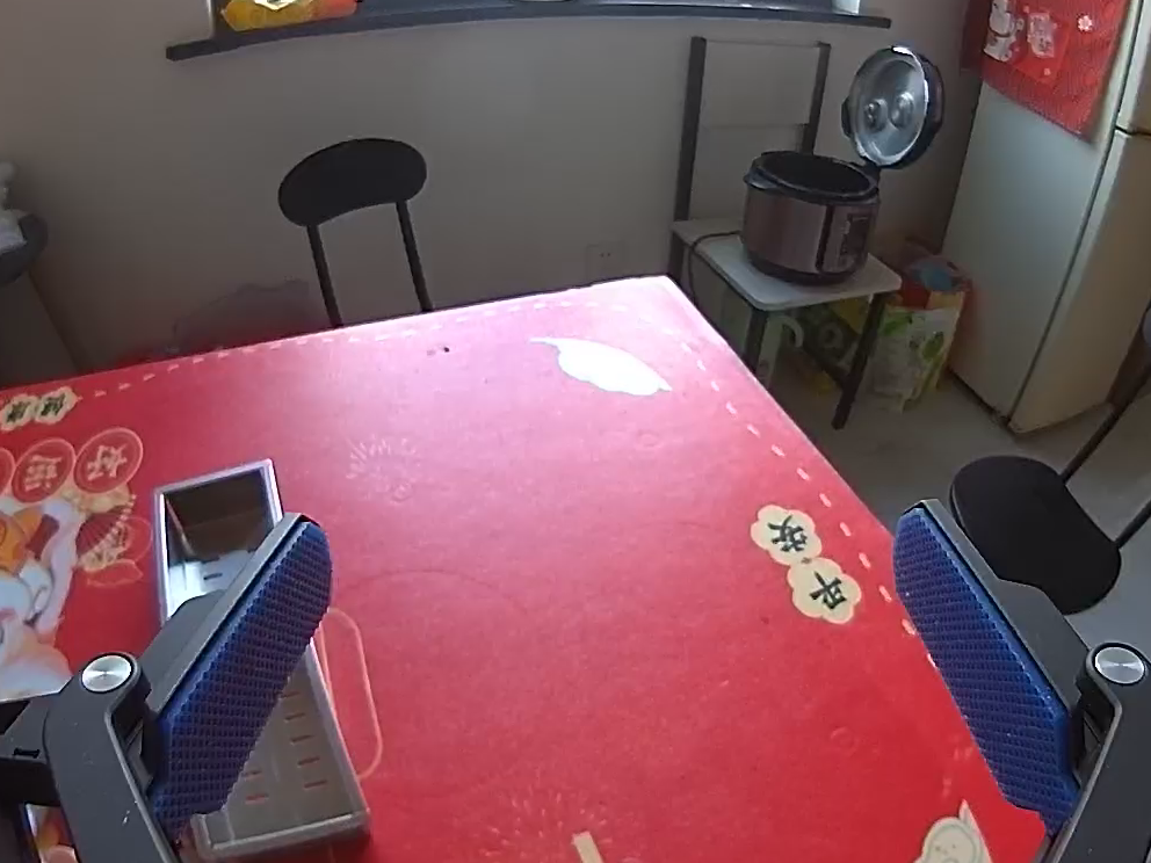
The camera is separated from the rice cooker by 132.5 centimetres.
